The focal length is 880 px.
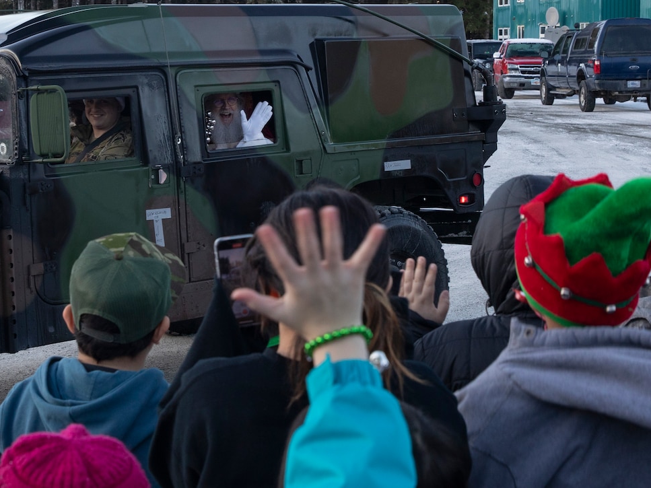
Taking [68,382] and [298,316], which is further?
[68,382]

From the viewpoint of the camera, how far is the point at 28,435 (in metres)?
1.56

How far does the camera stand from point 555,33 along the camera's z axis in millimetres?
40441

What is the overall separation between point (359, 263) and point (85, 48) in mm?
4360

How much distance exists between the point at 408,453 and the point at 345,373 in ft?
0.47

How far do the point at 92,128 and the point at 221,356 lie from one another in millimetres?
3722

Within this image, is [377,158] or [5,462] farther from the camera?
[377,158]

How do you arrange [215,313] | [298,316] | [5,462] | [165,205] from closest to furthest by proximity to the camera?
[298,316] → [5,462] → [215,313] → [165,205]

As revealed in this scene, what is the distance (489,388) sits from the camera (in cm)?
177

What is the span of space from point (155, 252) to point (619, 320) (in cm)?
131

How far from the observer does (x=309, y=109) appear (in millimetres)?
6188

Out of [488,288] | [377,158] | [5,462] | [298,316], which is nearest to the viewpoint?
[298,316]

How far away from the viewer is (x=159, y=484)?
6.65 feet

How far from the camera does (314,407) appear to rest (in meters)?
1.27

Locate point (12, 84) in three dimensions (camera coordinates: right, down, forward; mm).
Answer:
(-1732, -883, 4895)

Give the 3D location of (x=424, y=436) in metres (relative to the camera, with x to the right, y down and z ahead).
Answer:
(0.17, 0.33, 1.49)

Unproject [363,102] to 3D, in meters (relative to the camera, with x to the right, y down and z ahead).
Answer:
(0.28, -1.05, 6.55)

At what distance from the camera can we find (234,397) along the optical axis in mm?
1665

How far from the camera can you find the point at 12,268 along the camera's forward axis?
16.0ft

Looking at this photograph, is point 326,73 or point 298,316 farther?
point 326,73

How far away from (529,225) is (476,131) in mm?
5435

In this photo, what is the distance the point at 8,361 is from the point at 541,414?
18.2ft

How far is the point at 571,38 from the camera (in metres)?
25.1
